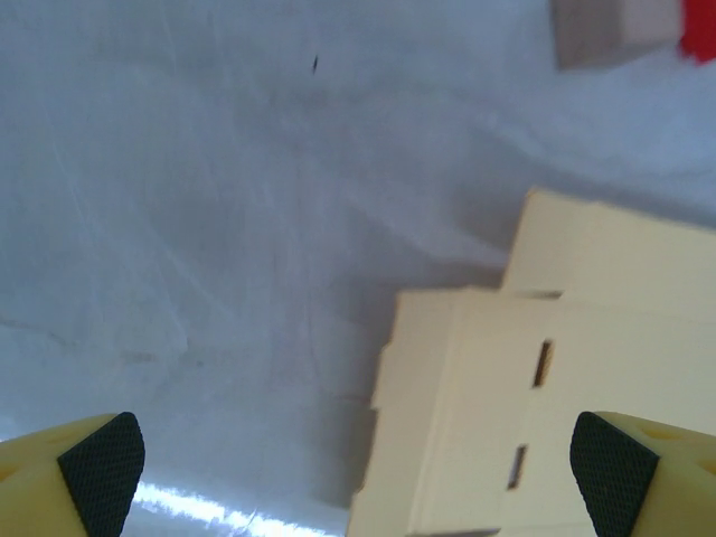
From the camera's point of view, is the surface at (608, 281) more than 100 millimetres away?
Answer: Yes.
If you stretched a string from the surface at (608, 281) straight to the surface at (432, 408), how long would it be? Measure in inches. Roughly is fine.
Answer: 4
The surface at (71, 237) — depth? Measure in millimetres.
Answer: 127
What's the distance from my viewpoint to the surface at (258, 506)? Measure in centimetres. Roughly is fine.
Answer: 15
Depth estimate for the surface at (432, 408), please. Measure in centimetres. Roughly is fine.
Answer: 17
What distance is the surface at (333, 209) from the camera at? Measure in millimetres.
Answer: 153
